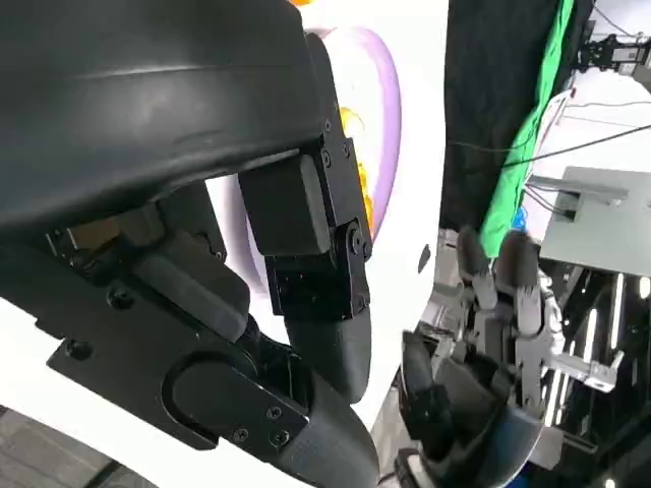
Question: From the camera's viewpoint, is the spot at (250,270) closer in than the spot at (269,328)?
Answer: Yes

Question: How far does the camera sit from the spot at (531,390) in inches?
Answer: 9.3

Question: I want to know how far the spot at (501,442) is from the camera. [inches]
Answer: 9.2

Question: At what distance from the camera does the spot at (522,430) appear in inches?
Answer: 9.1

